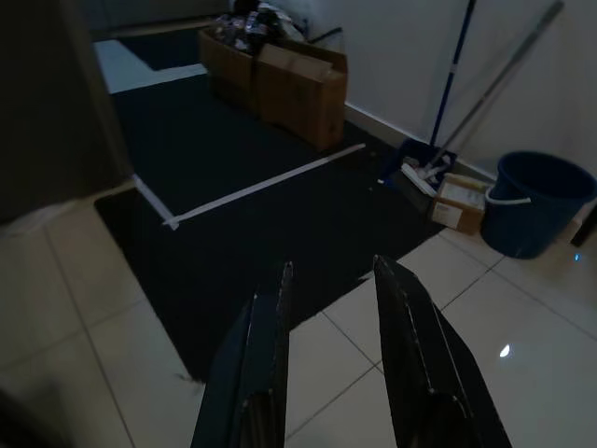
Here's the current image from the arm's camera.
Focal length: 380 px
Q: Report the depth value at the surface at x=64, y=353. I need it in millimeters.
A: ~917mm
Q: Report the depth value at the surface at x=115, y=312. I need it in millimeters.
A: ~1003mm
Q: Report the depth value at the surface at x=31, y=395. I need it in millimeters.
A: ~849mm
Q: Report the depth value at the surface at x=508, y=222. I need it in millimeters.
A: ~1145mm
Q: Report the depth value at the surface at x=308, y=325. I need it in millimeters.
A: ~995mm
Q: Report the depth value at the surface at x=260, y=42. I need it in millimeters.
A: ~1655mm
